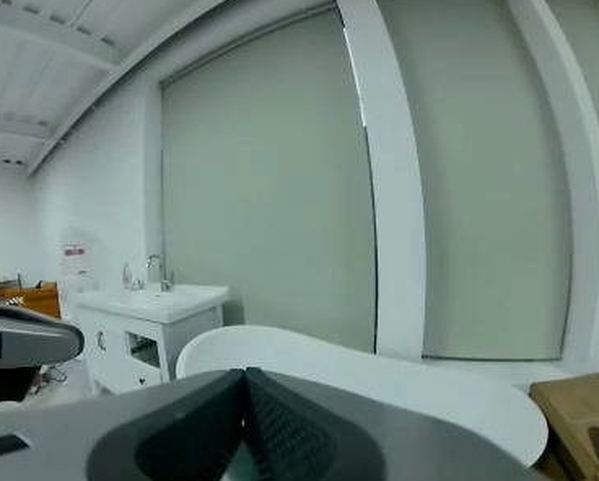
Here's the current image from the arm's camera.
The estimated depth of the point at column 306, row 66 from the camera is 130.7 centimetres.
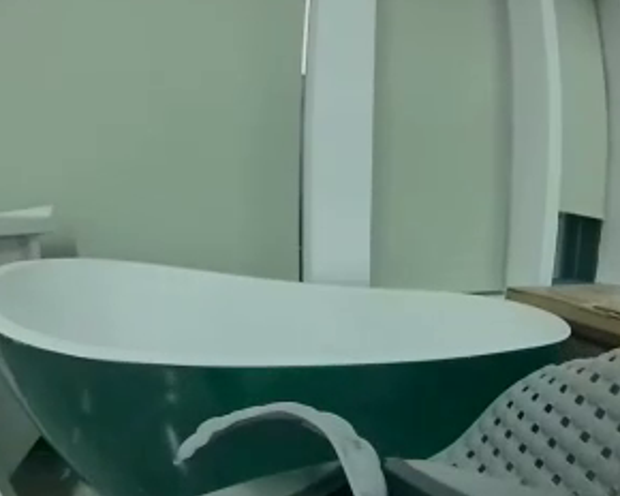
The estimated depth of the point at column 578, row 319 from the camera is 65.4 centimetres.
